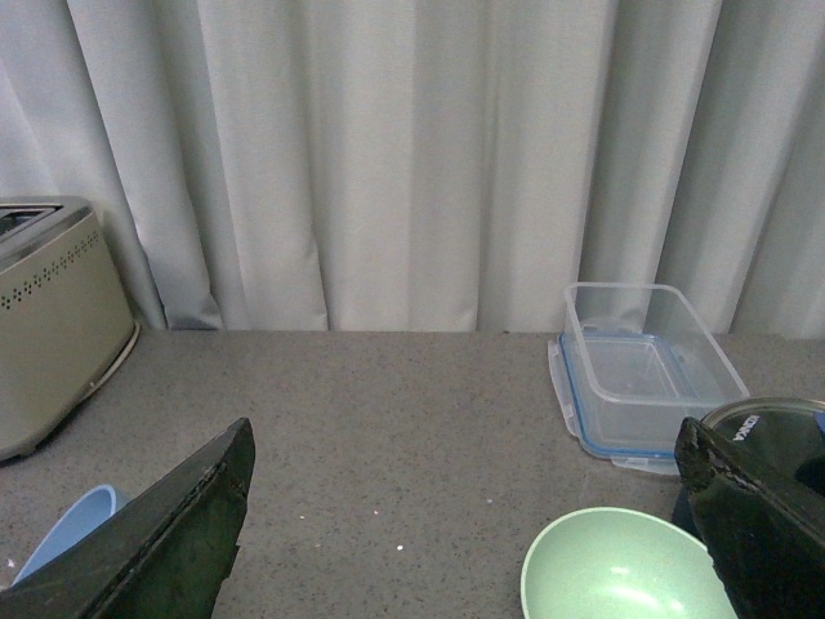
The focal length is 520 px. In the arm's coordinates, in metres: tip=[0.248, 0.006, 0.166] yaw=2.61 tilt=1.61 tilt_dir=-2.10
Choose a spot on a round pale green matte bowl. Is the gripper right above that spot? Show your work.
Round pale green matte bowl: at (602, 561)
Spot straight below the gripper: below the image
Gap right in the image ~ 0.115 m
Gap up in the image ~ 0.156 m
Image right, in the arm's axes = (cos(yaw), sin(yaw)) = (cos(2.61), sin(2.61)) = (-0.862, 0.507)
Image up, in the arm's axes = (-sin(yaw), cos(yaw)) = (-0.507, -0.862)
Move = gap right * image right + gap up * image up = 0.115 * (-0.862, 0.507) + 0.156 * (-0.507, -0.862) = (-0.178, -0.076) m
Target = tip + move = (0.248, 0.006) + (-0.178, -0.076) = (0.070, -0.070) m
Distance to move = sqrt((-0.178)**2 + (-0.076)**2) = 0.194 m
Lined up (within 0.02 m)? 0.194 >= 0.02, so no
